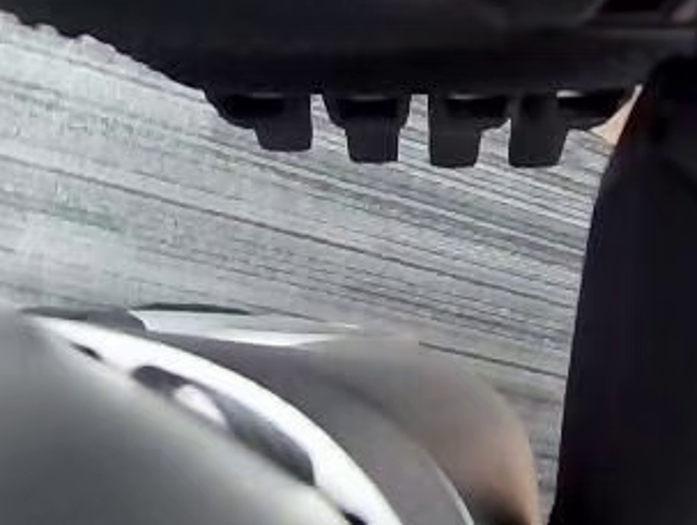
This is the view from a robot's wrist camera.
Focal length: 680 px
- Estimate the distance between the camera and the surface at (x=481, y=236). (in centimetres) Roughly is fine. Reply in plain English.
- 59 cm or so.
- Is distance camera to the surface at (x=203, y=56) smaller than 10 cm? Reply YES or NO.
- YES
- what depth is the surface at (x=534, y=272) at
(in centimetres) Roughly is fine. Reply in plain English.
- Approximately 60 cm.
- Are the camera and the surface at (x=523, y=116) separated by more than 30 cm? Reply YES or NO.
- NO
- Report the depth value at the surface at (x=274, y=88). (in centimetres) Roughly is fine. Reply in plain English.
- I'd estimate 10 cm.
